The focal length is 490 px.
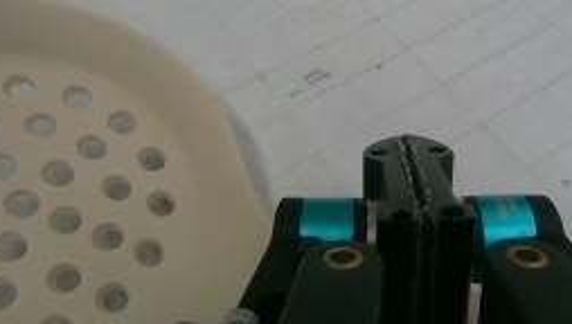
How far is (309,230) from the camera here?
0.275 feet

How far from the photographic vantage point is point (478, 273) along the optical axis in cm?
7.5

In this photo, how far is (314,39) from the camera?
17.4 centimetres

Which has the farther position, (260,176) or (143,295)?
(260,176)

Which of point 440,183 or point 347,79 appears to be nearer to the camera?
point 440,183

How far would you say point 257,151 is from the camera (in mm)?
151

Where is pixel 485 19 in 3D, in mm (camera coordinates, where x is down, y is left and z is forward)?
(-50, -70, 164)

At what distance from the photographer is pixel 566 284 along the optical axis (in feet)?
0.194

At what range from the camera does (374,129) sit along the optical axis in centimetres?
14.7

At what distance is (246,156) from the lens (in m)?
0.151

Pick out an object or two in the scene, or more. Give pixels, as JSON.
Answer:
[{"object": "bowl", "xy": [21, 208]}]

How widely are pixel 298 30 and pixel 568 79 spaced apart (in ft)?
0.307

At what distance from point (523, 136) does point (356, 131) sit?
49 mm

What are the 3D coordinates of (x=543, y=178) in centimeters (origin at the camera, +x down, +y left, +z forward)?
(0.5, -7.1, 12.6)

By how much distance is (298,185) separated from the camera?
0.464 feet

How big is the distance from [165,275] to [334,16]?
117mm

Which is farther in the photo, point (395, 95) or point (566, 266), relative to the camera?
point (395, 95)

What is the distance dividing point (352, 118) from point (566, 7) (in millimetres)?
88
